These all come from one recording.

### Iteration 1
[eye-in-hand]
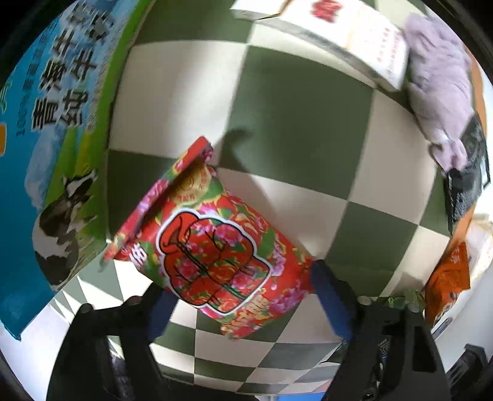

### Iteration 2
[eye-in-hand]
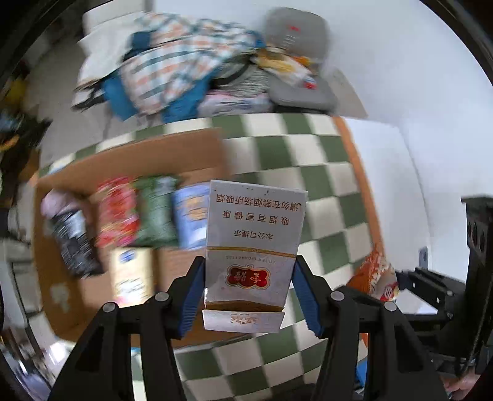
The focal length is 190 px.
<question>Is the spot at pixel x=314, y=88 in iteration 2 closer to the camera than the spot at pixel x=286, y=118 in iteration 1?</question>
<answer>no</answer>
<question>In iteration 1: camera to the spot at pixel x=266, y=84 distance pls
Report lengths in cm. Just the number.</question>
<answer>7.1</answer>
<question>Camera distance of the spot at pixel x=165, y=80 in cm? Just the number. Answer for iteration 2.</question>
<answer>57.8</answer>
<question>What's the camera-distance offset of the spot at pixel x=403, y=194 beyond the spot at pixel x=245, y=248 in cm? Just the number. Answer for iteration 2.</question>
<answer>34.8</answer>
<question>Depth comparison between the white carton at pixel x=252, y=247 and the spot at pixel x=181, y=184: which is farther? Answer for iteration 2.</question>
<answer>spot at pixel x=181, y=184</answer>
